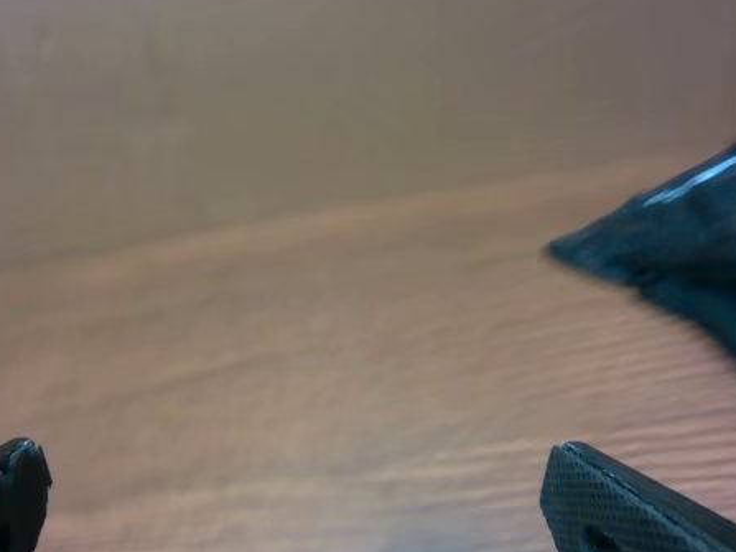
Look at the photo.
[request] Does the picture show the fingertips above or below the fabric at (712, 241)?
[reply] below
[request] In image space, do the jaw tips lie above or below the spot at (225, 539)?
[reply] above
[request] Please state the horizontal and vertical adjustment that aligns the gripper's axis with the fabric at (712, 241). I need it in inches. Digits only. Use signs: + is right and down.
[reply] (12.1, 2.8)
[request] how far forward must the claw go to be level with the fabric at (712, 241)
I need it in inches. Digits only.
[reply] 11.7
